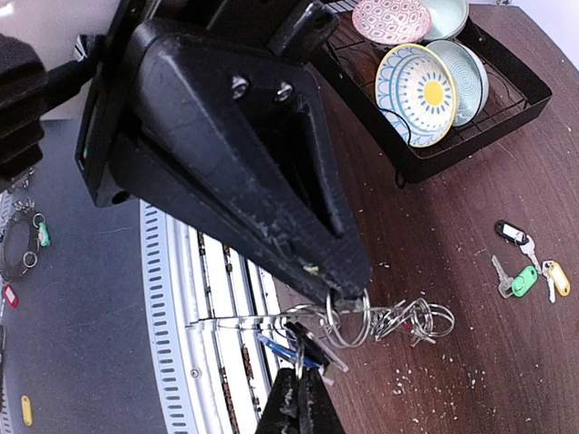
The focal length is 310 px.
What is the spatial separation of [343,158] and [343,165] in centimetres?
1.1

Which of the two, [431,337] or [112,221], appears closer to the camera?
[431,337]

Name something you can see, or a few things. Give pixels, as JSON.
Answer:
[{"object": "keyring", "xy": [363, 319]}]

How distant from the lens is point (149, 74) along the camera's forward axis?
0.061 m

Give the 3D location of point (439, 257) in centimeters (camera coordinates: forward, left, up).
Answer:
(31.9, -16.8, -4.6)

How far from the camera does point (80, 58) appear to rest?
0.066m

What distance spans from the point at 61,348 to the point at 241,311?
0.277 metres

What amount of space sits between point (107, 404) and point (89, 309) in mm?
127

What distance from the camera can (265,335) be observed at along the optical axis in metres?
0.307

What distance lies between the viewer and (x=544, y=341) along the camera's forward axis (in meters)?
0.262

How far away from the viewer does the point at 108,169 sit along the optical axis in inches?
3.27

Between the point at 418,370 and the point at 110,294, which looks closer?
the point at 418,370

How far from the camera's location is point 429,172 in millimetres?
311

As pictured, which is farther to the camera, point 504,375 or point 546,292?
point 546,292

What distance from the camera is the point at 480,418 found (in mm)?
246

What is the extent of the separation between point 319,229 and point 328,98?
1.251 feet

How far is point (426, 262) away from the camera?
32.0cm

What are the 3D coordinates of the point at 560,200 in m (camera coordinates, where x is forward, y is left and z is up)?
(0.319, -0.379, 0.023)
